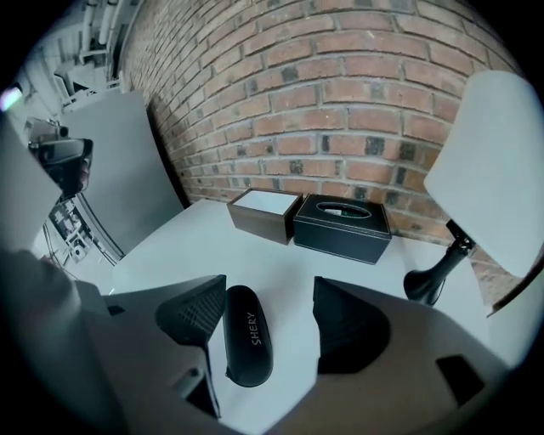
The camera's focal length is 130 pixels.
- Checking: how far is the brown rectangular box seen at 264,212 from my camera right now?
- 31.3 cm
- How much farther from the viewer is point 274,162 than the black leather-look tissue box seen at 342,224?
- 13.3 cm
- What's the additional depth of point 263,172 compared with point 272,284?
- 15.6 cm
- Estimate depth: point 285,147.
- 32.7 cm
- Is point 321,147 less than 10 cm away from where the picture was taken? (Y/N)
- N
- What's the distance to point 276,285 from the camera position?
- 25.0 cm
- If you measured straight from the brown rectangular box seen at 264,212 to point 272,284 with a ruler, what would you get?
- 16.5 cm
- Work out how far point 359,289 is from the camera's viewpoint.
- 5.9 cm
